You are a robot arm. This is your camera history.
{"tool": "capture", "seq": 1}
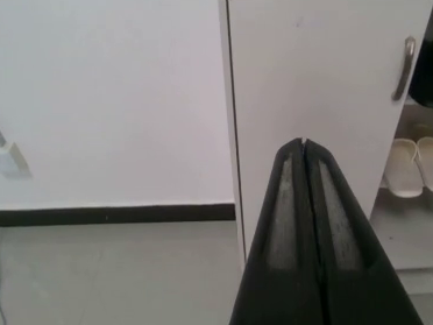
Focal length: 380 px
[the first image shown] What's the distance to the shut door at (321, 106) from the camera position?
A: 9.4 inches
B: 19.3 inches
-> B
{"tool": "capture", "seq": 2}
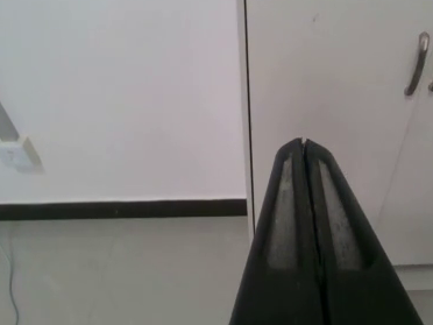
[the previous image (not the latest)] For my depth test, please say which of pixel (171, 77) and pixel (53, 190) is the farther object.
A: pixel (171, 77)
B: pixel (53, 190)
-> B
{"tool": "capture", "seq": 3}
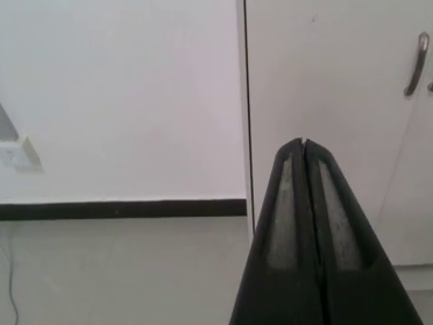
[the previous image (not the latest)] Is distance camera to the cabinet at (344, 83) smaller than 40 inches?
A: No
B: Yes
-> B
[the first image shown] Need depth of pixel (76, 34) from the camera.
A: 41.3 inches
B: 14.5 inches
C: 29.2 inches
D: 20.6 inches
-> C
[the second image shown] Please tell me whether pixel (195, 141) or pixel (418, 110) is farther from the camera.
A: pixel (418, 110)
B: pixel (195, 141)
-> B
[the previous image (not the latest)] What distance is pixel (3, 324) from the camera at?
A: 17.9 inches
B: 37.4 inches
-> B
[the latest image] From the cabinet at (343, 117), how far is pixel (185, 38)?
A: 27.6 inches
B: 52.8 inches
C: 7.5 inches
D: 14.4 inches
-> D
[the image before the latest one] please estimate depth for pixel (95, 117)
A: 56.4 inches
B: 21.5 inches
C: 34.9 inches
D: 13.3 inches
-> C
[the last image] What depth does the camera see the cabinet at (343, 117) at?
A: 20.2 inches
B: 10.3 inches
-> A
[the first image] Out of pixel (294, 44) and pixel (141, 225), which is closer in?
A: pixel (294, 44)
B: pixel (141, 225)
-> A
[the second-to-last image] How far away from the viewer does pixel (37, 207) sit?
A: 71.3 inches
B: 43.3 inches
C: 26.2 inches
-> B
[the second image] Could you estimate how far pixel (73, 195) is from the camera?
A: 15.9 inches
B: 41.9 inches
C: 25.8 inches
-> B
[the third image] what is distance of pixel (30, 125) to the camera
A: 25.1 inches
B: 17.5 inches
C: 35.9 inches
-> C
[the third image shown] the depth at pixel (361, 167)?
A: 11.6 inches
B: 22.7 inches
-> B
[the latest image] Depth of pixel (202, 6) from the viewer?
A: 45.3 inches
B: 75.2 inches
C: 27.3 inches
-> C
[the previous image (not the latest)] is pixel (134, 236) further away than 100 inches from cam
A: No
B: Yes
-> A
